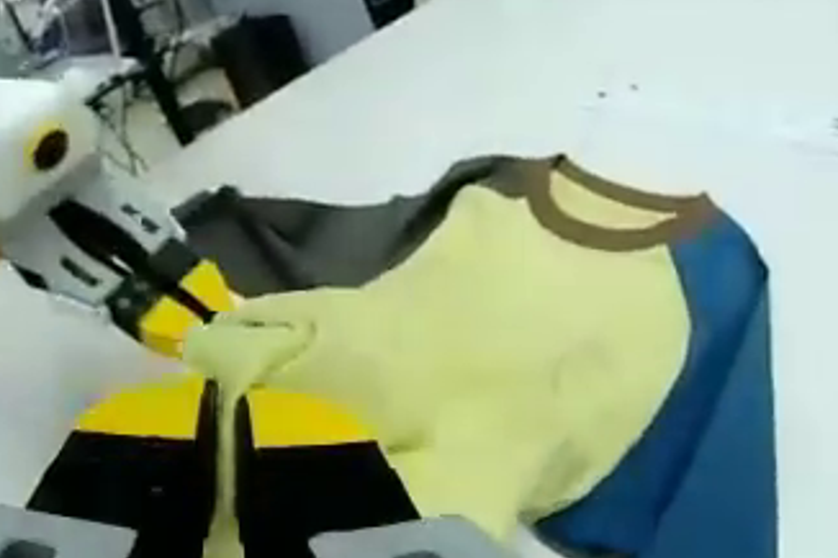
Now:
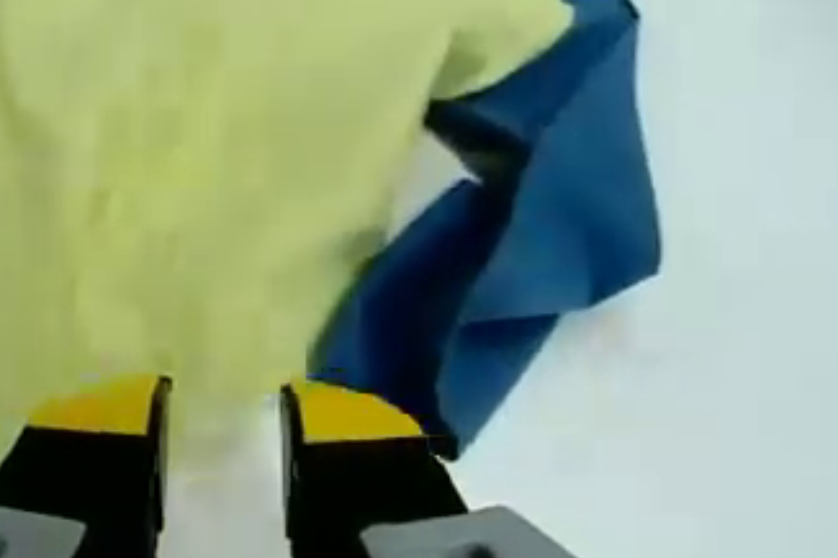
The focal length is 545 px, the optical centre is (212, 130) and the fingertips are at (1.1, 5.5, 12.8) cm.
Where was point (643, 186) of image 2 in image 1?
[765, 525]
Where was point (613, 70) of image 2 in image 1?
[744, 378]
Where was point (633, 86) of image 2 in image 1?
[770, 383]
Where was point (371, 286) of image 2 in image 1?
out of view
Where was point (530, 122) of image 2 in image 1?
[644, 519]
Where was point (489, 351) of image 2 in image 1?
out of view
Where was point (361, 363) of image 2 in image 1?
out of view
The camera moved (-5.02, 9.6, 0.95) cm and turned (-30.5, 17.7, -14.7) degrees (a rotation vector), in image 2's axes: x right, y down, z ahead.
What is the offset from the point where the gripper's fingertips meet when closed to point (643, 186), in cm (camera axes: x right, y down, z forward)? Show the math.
Same point in image 1: (765, 525)
Lens distortion: too large to triangulate
Depth ~ 15.7 cm
Right of the camera ~ 16.2 cm
Down from the camera ~ 2.1 cm
Offset = (right, down, depth) - fingertips = (16.2, 2.1, 15.7) - (1.1, 5.5, 12.8) = (15.1, -3.4, 2.9) cm
Between the fingers? no
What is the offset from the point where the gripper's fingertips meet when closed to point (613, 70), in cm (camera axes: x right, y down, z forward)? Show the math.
Same point in image 1: (744, 378)
Lens distortion: too large to triangulate
Depth ~ 20.5 cm
Right of the camera ~ 18.9 cm
Down from the camera ~ -2.8 cm
Offset = (right, down, depth) - fingertips = (18.9, -2.8, 20.5) - (1.1, 5.5, 12.8) = (17.8, -8.3, 7.7) cm
Between the fingers? no
